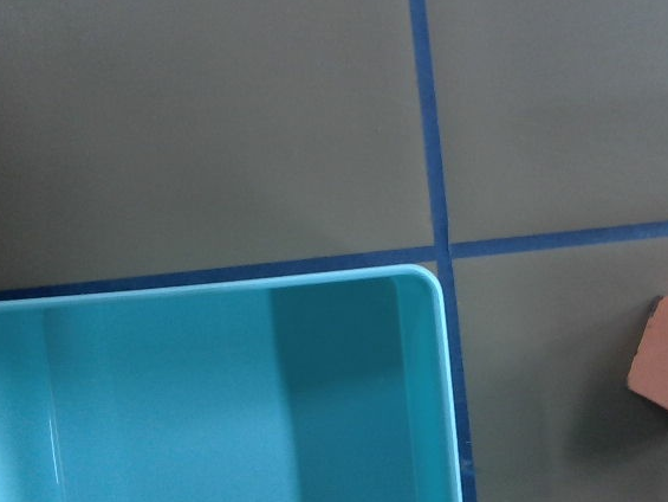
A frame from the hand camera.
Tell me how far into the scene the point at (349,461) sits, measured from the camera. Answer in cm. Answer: roughly 34.3 cm
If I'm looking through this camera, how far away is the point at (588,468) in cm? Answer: roughly 34.2 cm
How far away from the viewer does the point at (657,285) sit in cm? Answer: roughly 33.7 cm
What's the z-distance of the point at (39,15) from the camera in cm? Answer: roughly 34.0 cm
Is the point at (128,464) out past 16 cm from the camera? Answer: yes
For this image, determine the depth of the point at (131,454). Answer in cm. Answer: roughly 34.5 cm
